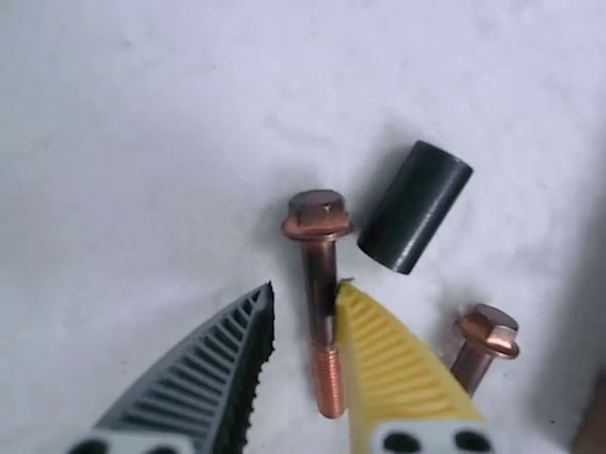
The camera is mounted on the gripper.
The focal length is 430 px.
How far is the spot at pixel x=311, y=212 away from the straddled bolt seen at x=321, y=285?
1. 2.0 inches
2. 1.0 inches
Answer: 2.
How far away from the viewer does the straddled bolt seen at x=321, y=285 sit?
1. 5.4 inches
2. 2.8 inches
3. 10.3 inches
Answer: 1.
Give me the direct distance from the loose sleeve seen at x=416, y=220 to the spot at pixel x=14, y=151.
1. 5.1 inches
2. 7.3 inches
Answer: 1.
